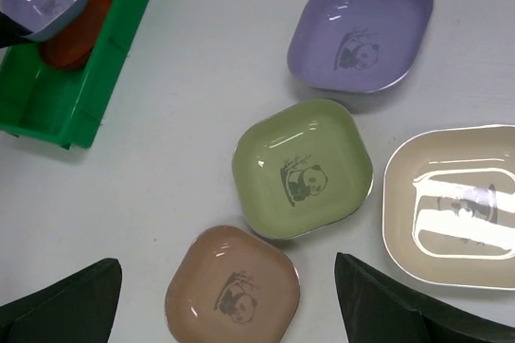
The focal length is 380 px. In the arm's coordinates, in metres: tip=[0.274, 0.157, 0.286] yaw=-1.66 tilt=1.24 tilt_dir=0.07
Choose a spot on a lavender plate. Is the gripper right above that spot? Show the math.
Lavender plate: pixel (359, 33)
Where the gripper would land: (347, 311)
Error right in the image ≈ 0.049 m
Error up in the image ≈ 0.315 m
Image right, in the arm's axes = (cos(yaw), sin(yaw)) = (cos(-1.66), sin(-1.66)) = (-0.089, -0.996)
Image up, in the arm's axes = (-sin(yaw), cos(yaw)) = (0.996, -0.089)
Move = error right * image right + error up * image up = 0.049 * (-0.089, -0.996) + 0.315 * (0.996, -0.089) = (0.309, -0.077) m
New position = tip + move = (0.274, 0.157) + (0.309, -0.077) = (0.583, 0.080) m
Length of the move = sqrt(0.309^2 + (-0.077)^2) = 0.318 m
Lined up (within 0.02 m)? 0.318 >= 0.02, so no
